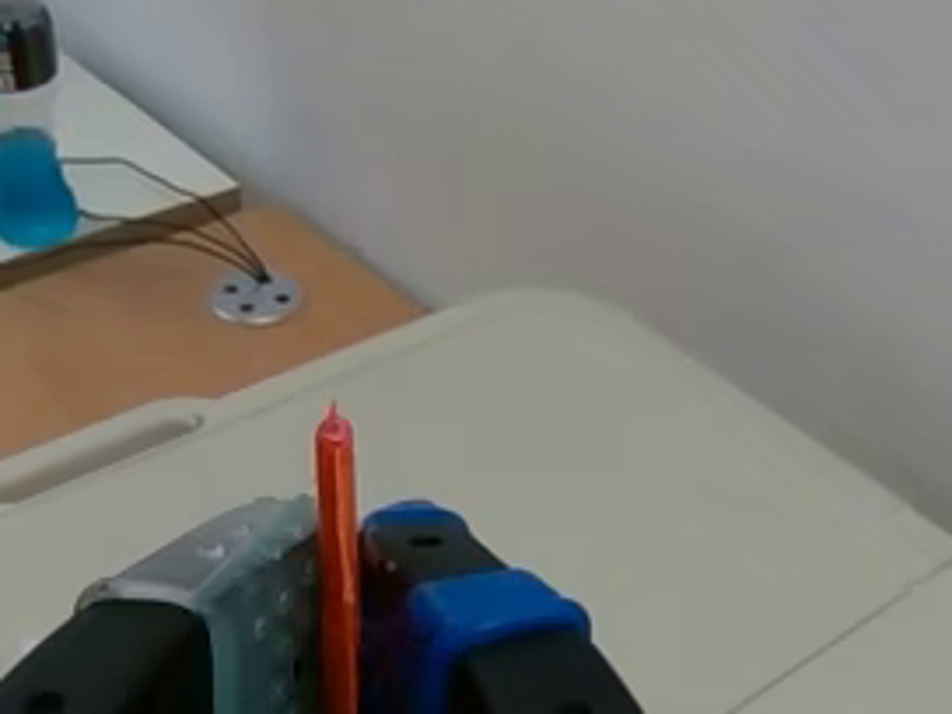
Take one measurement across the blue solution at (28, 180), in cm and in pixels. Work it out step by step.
Actual size: about 8.9 cm
Opposite edges: (19, 132), (41, 245)
Size in pixels = sqrt((41 - 19)^2 + (245 - 132)^2) = 115 px
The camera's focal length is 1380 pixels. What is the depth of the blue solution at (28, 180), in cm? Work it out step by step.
Depth = focal length * actual size / size in pixels = 1380 * 8.9 / 115 = 106.8 cm
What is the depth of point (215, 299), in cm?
107.9
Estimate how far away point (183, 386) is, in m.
1.00
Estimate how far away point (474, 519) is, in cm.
58.6
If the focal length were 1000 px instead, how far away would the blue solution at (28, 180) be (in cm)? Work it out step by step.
Depth = focal length * actual size / size in pixels = 1000 * 8.9 / 115 = 77.4 cm
